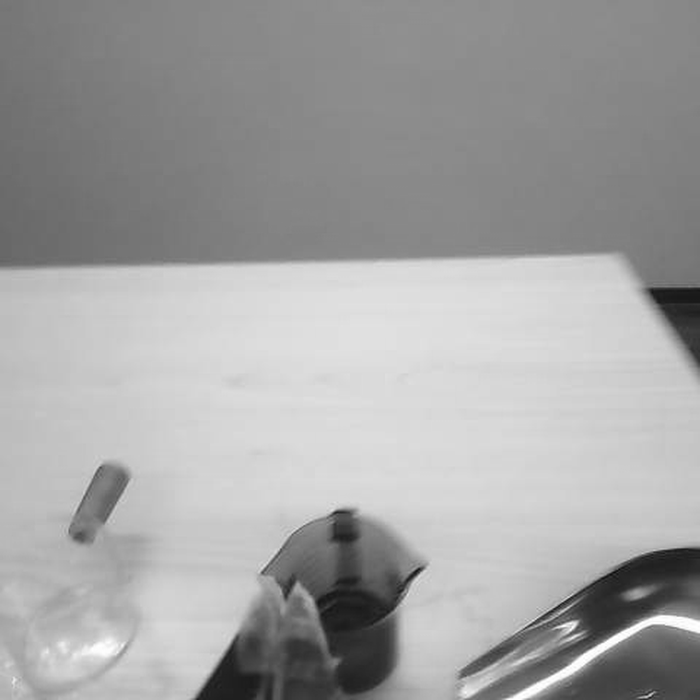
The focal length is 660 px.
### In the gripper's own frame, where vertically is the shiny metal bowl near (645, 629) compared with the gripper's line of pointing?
Target offset 174 mm down.

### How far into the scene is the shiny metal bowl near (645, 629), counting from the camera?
Depth: 290 mm.

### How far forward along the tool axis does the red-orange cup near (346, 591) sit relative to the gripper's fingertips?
The red-orange cup near (346, 591) is 158 mm ahead.

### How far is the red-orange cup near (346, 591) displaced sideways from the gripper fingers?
About 5 mm right.

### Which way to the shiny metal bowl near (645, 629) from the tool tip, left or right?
The shiny metal bowl near (645, 629)? right.

